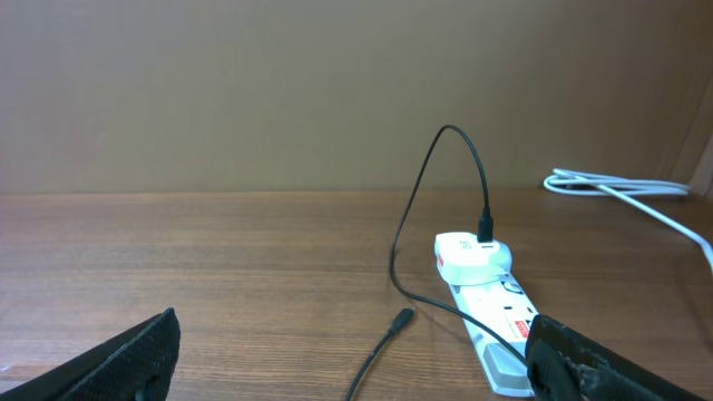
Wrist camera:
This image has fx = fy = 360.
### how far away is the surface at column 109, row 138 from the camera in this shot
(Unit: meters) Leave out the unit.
0.616

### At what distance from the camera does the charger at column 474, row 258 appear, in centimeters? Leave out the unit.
34.1

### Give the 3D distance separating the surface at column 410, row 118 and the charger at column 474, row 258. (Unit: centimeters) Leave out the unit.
30.7

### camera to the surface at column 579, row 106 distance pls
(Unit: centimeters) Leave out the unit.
56.5

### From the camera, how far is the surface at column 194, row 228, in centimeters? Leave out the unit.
52.8

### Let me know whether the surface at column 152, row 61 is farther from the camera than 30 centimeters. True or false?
True.

